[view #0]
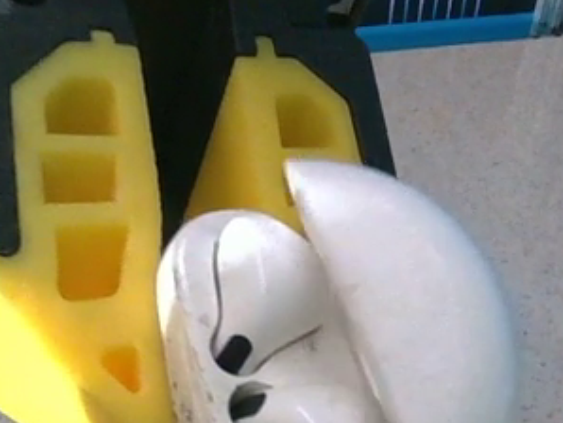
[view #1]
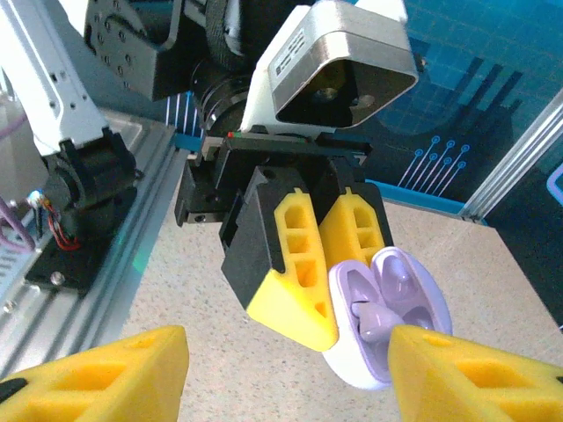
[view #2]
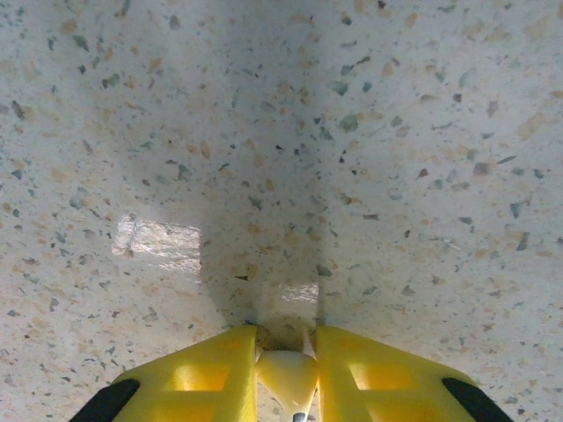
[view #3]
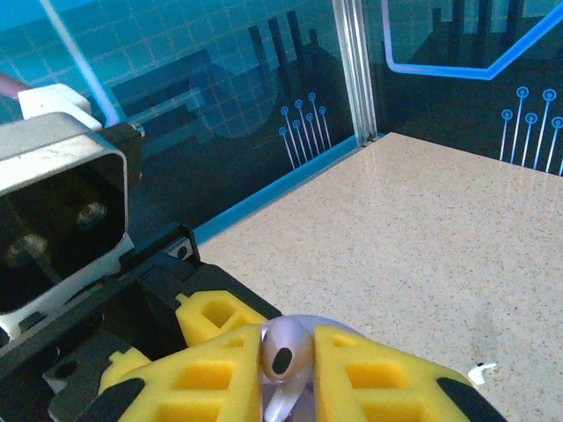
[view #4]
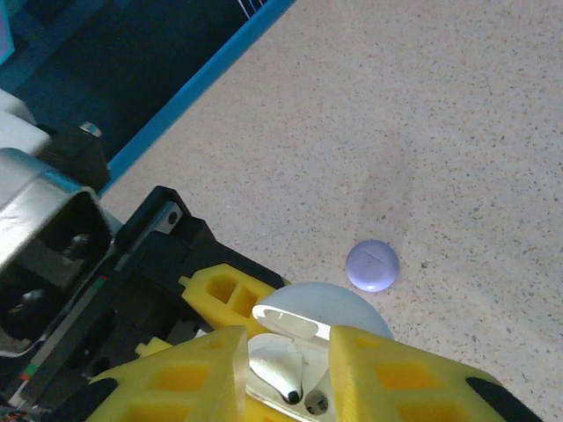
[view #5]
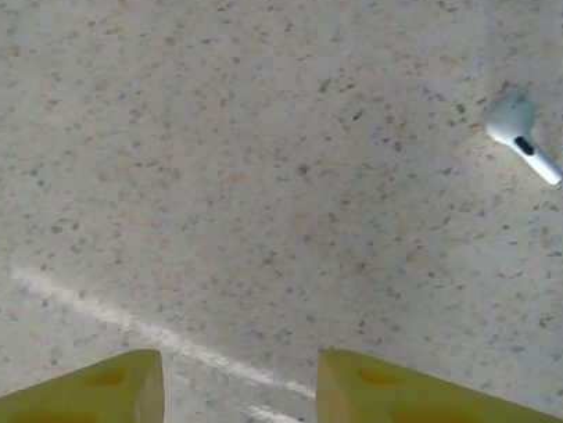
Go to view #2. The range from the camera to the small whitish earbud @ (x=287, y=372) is 3 in.
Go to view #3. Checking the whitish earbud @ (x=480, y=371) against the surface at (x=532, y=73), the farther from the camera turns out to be the surface at (x=532, y=73).
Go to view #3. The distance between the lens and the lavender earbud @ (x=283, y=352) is 3 in.
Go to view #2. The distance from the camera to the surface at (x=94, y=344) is 4 in.
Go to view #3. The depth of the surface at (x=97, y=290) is 5 in.
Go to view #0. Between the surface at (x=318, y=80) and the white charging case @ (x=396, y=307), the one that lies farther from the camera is the surface at (x=318, y=80).
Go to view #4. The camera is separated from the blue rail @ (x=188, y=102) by 24 in.
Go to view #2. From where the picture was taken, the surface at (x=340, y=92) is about 3 in away.
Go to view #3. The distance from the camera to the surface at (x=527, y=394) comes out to 13 in.
